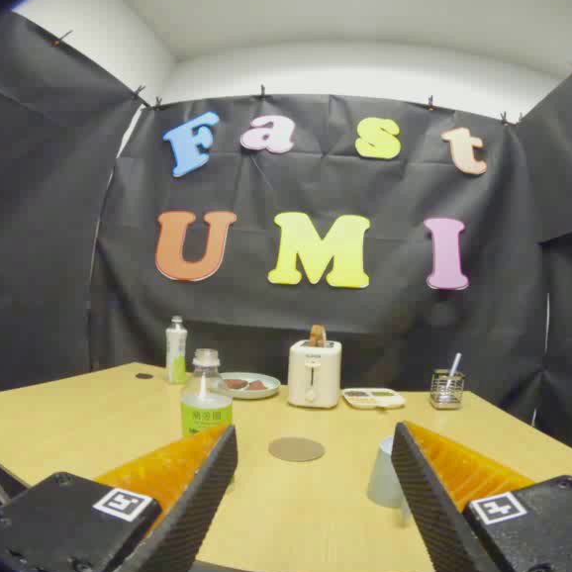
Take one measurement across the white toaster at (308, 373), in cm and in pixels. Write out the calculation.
Physical span ≈ 12.7 cm
Opposite edges: (288, 372), (340, 375)
Apparent span = sqrt((340 - 288)^2 + (375 - 372)^2) = 52 px
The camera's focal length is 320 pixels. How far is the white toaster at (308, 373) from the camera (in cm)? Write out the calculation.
Distance from the camera = focal length * physical span / apparent span = 320 * 12.7 / 52 = 78.2 cm
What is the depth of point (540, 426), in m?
0.91
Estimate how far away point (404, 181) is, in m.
1.15
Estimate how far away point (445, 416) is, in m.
0.69
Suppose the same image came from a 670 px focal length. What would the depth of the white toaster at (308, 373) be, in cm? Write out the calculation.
Distance from the camera = focal length * physical span / apparent span = 670 * 12.7 / 52 = 163.6 cm
